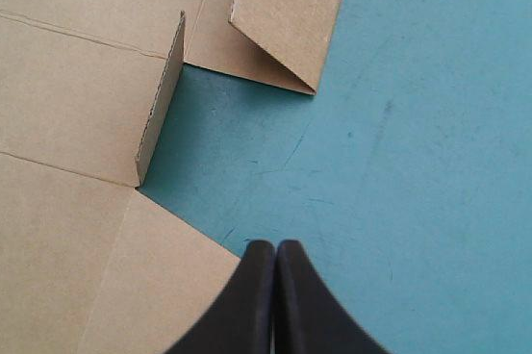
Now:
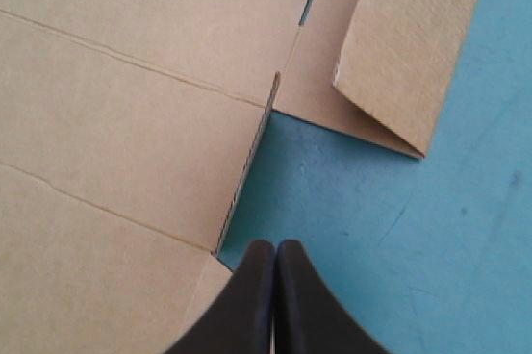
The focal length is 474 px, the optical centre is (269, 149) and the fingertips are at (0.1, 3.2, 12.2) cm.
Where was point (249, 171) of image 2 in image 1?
[166, 117]
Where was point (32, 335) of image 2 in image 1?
out of view
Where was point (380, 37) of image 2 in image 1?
out of view
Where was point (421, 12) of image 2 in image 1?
out of view
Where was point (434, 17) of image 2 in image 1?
out of view
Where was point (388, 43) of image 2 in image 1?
out of view
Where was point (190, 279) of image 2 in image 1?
[116, 212]
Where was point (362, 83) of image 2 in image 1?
[255, 22]
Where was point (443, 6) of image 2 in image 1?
out of view
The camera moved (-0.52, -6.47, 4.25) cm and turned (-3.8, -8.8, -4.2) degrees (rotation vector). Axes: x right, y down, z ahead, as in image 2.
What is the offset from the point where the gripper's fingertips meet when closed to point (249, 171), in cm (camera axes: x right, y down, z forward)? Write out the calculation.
In image 1: (166, 117)
Lens distortion: small
Without the rotation = (166, 117) rotated by (3.8, 8.8, 4.2) degrees = (244, 81)
Parallax in y = 81 - 171 = -90 px
Pixels from centre = 81 - 149 = -68 px
Depth = (focal length · move down - pixels from centre · move ahead) / parallax = (474 · (-6.47) - (-68) · 4.25) / (-90) = (-3066.78 - (-289)) / (-90) = -2777.78 / (-90) = 30.9 cm
Right of the camera = (x - centre x) · depth / focal length = (249 - 269) · 30.9 / 474 = -1.3 cm
Down from the camera = (y - centre y) · depth / focal length = (171 - 149) · 30.9 / 474 = 1.4 cm
Offset = (right, down, depth) - fingertips = (-1.3, 1.4, 30.9) - (0.1, 3.2, 12.2) = (-1.4, -1.8, 18.7) cm
Is that point where the fingertips would close? no
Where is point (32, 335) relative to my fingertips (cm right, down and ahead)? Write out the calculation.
In image 1: out of view, so can't triangulate
Depth by eye ≈ 29.8 cm
Right of the camera ≈ -14.7 cm
Down from the camera ≈ 11.5 cm
Offset = (right, down, depth) - fingertips = (-14.7, 11.5, 29.8) - (0.1, 3.2, 12.2) = (-14.8, 8.3, 17.6) cm
Is that point where the fingertips would close? no
